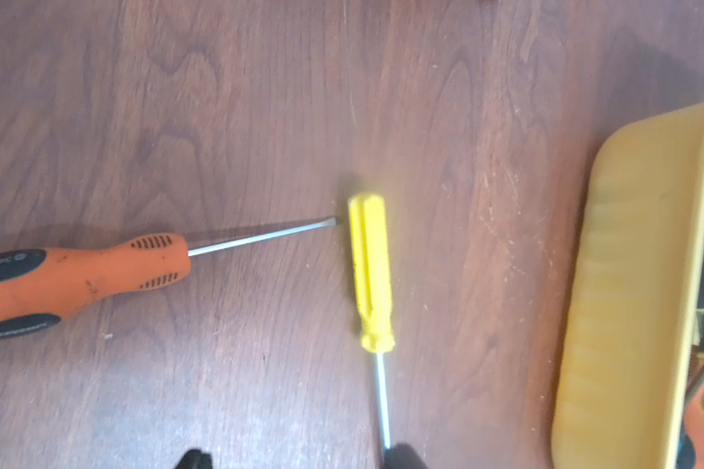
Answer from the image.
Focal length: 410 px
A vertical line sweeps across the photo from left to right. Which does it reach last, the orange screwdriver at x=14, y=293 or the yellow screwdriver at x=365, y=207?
the yellow screwdriver

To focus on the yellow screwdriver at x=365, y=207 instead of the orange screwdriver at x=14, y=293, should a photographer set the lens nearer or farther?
farther

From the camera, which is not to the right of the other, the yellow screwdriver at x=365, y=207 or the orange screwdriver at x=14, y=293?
the orange screwdriver

